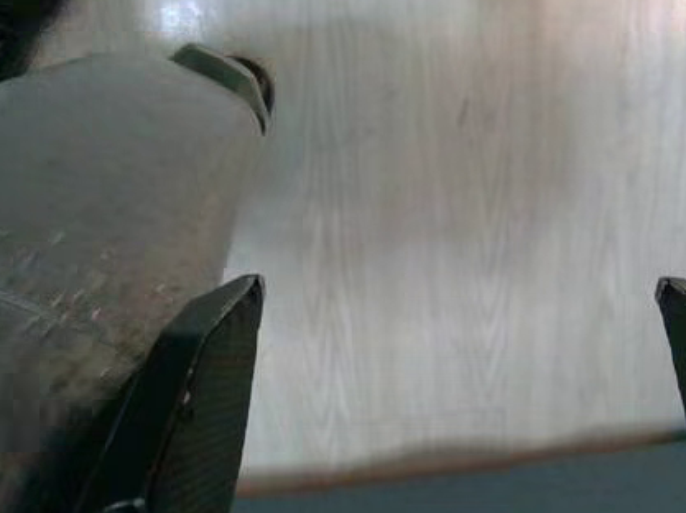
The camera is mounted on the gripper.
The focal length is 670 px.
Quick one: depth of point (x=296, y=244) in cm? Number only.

66.1

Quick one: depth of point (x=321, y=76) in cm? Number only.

59.7

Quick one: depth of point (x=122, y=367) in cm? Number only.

9.2

